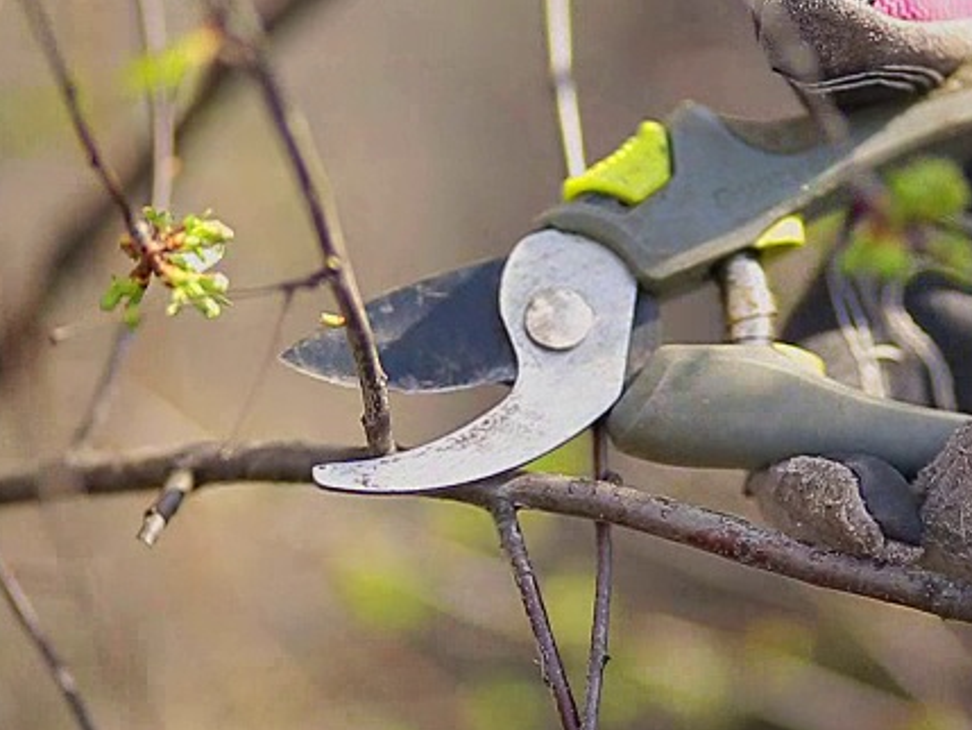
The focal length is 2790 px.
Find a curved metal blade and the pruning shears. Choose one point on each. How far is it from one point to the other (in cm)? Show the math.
Curved metal blade: at (538, 375), depth ≈ 57.2 cm
Pruning shears: at (726, 232), depth ≈ 58.5 cm
Difference across the image ≈ 4.9 cm
Depth difference = 58.5 - 57.2 = 1.3 cm
Straight-line distance = √(difference across the image² + depth difference²) = √(4.9² + 1.3²) = 5.1 cm
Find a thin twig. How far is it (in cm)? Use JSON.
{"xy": [538, 620], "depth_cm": 54.5}
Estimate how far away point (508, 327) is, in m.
0.577
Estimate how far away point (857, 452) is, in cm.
56.0
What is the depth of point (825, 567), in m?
0.536
